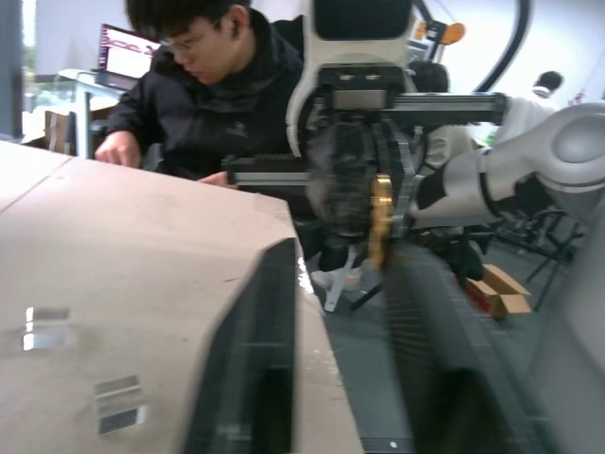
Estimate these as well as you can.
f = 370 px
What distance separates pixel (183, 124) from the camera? approximately 86.8 cm
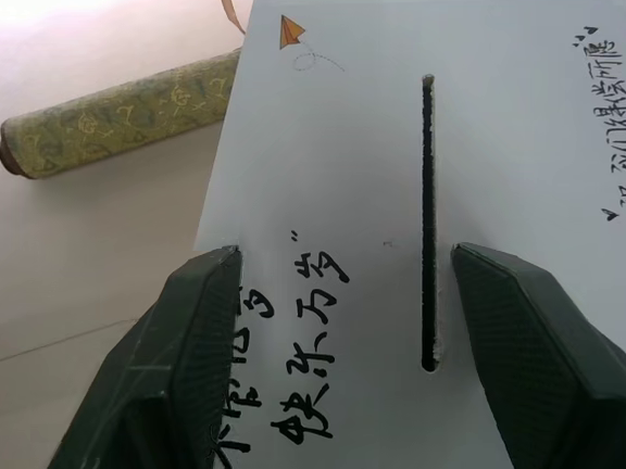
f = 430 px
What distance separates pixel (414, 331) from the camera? approximately 9.6 cm
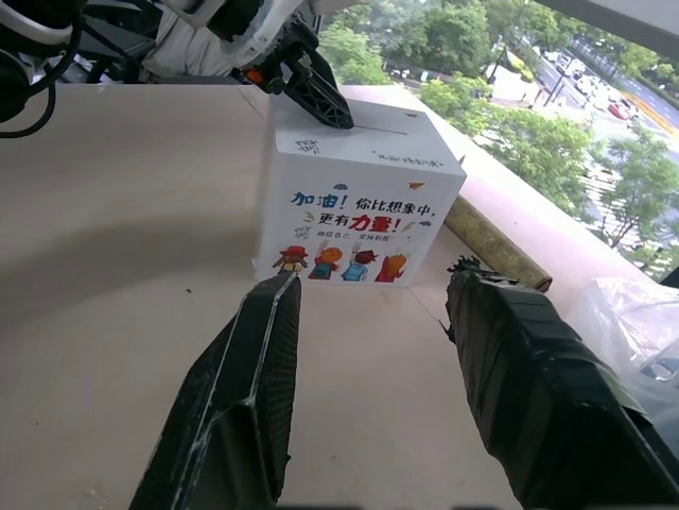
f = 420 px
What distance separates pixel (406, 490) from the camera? approximately 29.8 cm
